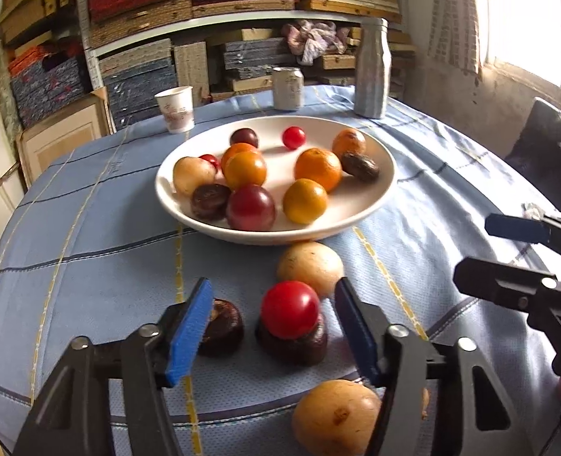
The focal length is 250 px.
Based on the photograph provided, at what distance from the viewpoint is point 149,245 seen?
21.3cm

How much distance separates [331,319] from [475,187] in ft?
0.840

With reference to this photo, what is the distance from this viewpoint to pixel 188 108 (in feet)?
1.363

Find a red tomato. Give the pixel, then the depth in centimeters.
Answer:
(291, 309), 11.7 centimeters

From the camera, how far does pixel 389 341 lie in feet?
0.235

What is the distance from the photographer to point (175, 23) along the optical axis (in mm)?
816

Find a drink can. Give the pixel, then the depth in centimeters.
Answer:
[287, 89], 43.9 centimeters

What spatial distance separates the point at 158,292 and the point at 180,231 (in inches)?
2.71

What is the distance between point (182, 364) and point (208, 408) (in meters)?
0.079

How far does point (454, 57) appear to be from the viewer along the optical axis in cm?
91.1

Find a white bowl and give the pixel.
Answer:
[382, 181]

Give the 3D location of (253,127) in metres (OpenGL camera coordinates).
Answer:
(-0.039, 0.147, -0.344)

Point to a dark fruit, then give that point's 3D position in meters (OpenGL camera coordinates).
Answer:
(297,345), at (0.010, -0.065, -0.128)

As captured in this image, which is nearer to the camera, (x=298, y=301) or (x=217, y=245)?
(x=298, y=301)

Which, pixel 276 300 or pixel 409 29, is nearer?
pixel 276 300

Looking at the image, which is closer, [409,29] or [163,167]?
[163,167]

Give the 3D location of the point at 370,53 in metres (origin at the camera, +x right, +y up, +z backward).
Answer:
(0.172, 0.324, -0.359)

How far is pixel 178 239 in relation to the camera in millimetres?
218

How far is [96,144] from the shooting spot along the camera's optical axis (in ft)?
1.458

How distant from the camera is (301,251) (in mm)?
164

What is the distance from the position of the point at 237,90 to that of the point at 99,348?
135.3 centimetres

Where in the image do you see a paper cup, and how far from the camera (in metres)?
[176, 110], 0.398 metres

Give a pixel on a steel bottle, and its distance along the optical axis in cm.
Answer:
(374,70), 37.8 cm
